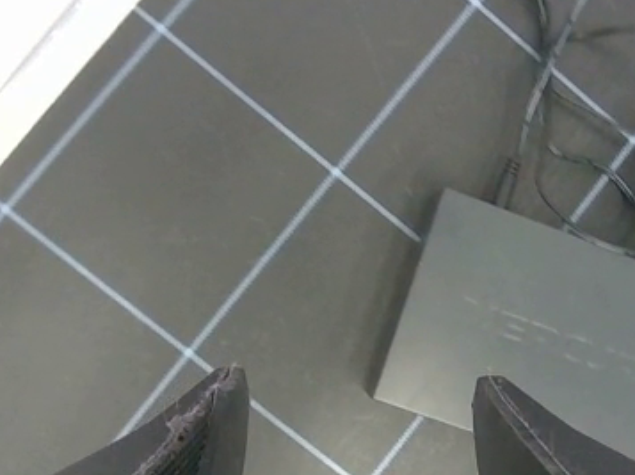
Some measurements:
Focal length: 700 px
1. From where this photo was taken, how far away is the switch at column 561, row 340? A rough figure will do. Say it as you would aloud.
Thirty-one centimetres
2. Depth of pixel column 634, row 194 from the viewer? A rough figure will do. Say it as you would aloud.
Thirty-three centimetres
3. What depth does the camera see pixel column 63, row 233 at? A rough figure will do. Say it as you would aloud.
Thirty-three centimetres
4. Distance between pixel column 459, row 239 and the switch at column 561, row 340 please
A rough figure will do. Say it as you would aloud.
Seven centimetres
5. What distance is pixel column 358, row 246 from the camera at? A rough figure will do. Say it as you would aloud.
Thirty-three centimetres
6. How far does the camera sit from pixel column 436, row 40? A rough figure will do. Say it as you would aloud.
Thirty-four centimetres
